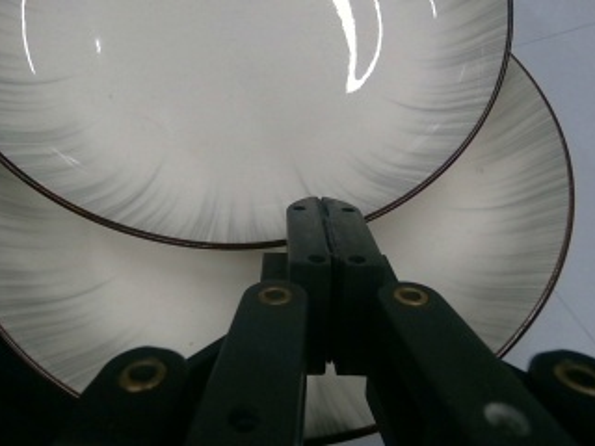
Question: Could you estimate how far point column 428, row 88 is from the camera?
A: 6.1 inches B: 3.1 inches
Answer: A: 6.1 inches

Question: How far is the top plate located at column 211, row 112 from me, looking through this camera?
A: 6.5 inches B: 3.3 inches
Answer: A: 6.5 inches

Question: So is point column 528, row 322 further from the camera than 7.8 inches, would you say?
A: No B: Yes
Answer: A: No

